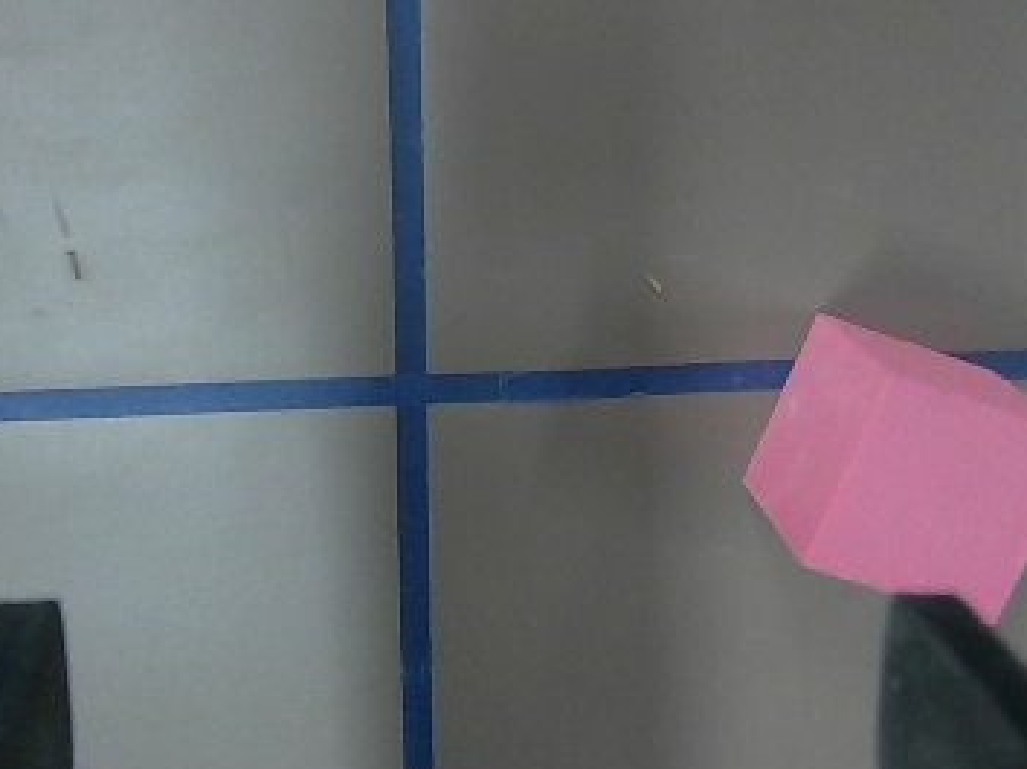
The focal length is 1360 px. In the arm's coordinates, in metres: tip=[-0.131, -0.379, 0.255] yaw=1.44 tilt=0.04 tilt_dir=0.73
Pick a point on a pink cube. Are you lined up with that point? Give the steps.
Pink cube: at (909, 474)
Spot straight below the gripper: (406, 230)
Offset right in the picture ≈ 0.133 m
Offset up in the picture ≈ -0.058 m
Picture right, in the arm's axes = (cos(yaw), sin(yaw)) = (cos(1.44), sin(1.44)) = (0.130, 0.991)
Picture up, in the arm's axes = (-sin(yaw), cos(yaw)) = (-0.991, 0.130)
Move = offset right × picture right + offset up × picture up = 0.133 × (0.130, 0.991) + (-0.058) × (-0.991, 0.130) = (0.075, 0.124) m
Goal = tip + move = (-0.131, -0.379) + (0.075, 0.124) = (-0.056, -0.255) m
Length of the move = √(0.075² + 0.124²) = 0.145 m
Lined up (within 0.02 m)? 0.145 ≥ 0.02, so no
